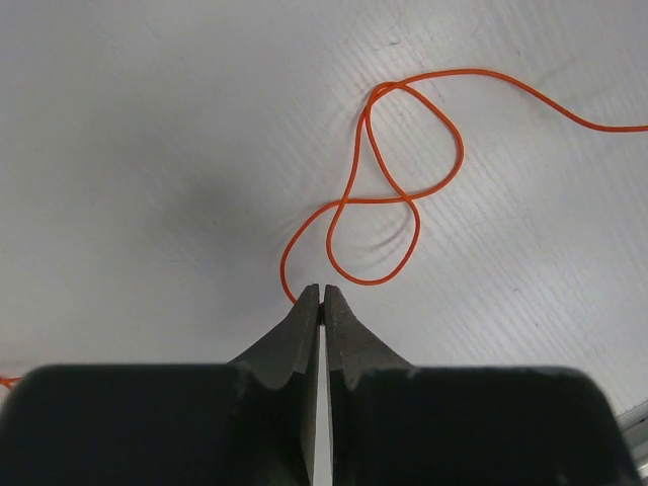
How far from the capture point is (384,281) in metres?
0.18

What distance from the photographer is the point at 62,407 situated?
31 mm

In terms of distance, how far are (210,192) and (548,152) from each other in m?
0.14

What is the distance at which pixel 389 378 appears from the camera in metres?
0.03

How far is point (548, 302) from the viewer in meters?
0.18

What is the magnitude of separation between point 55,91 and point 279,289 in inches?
4.49

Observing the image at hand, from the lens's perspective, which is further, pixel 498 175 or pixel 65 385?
pixel 498 175

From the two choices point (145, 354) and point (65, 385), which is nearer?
point (65, 385)

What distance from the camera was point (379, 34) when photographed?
0.14 metres

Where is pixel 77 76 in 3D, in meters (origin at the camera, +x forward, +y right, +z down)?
(0.144, -0.091, -0.063)

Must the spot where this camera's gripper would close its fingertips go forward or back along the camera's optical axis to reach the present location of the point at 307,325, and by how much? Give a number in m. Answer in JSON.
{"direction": "back", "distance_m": 0.048}

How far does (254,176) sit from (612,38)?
0.482 feet

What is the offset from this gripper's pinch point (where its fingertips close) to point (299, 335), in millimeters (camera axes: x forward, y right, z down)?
(-55, -5, 3)

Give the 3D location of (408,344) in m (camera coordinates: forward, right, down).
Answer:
(0.188, 0.039, 0.045)

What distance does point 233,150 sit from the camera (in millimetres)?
155

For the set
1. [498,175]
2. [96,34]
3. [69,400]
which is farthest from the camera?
[498,175]

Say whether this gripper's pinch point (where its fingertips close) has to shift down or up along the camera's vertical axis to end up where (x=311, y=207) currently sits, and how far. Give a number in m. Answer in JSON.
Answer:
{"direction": "up", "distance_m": 0.035}

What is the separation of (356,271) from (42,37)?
0.15 meters

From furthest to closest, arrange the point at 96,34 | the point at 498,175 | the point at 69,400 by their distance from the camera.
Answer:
the point at 498,175, the point at 96,34, the point at 69,400

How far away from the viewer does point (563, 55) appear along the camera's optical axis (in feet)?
0.49

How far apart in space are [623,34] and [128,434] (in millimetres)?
200

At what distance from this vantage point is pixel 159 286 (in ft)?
0.56

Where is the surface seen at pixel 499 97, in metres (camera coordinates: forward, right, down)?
(0.154, 0.068, -0.059)

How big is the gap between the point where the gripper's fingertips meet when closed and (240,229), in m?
0.05

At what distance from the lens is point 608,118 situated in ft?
0.52

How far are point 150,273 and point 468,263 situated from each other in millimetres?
139

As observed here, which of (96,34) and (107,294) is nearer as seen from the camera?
(96,34)
